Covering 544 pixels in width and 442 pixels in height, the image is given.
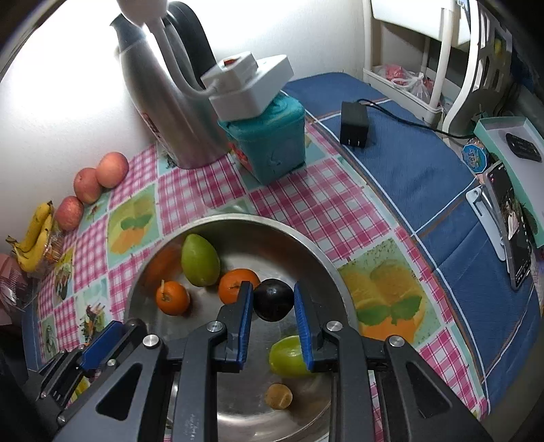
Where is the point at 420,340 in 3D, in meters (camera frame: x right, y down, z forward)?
(0.146, 0.104, 0.145)

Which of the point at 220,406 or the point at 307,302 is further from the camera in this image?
the point at 220,406

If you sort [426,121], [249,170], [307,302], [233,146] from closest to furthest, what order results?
[307,302], [233,146], [249,170], [426,121]

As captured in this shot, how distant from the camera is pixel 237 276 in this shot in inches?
6.97

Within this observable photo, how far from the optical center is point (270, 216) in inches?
9.25

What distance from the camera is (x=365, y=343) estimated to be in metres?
0.07

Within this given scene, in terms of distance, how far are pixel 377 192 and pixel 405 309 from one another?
0.14 metres

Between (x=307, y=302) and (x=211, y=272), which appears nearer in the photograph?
(x=307, y=302)

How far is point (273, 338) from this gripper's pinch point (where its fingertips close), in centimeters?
7.9

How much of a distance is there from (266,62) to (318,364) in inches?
10.31

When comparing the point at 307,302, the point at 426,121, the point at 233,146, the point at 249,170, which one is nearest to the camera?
the point at 307,302

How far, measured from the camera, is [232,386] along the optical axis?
162mm

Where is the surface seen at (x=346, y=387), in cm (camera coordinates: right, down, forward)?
(2.2, 4.4, 4.5)

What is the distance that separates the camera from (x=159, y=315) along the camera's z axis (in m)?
0.20

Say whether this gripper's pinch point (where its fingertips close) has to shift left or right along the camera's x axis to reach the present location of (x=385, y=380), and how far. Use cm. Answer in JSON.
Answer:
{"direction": "right", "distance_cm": 3.9}

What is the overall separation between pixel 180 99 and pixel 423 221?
0.33 m

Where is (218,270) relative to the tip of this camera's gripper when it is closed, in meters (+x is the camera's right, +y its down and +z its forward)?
(-0.053, 0.000, 0.072)

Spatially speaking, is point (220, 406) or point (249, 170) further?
point (249, 170)

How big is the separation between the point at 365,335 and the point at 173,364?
0.17 m

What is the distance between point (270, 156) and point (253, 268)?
4.66 inches

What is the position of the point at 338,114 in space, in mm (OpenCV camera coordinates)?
(112, -200, 296)

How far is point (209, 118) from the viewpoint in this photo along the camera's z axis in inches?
9.46

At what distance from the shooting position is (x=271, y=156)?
0.21 meters

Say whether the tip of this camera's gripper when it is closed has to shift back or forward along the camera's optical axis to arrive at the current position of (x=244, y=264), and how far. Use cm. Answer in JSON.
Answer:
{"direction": "forward", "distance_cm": 8.5}

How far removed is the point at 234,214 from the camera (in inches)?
8.02

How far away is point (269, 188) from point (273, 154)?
52 millimetres

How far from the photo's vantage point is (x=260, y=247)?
0.21 metres
